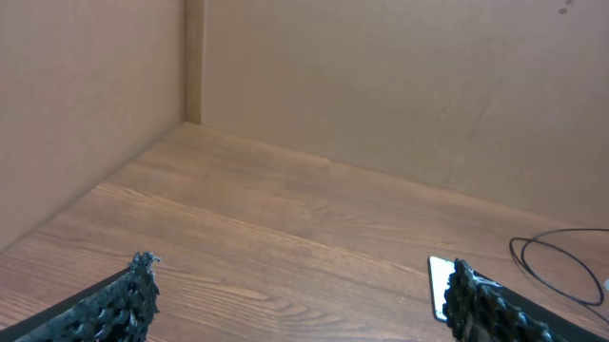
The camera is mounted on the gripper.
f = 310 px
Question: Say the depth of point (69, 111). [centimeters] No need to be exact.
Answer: 60

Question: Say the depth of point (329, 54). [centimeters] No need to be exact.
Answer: 84

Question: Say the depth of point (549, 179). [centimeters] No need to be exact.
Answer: 89

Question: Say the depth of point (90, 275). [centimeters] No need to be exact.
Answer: 52

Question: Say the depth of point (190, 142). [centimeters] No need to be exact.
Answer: 92

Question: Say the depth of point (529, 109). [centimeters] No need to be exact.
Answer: 81

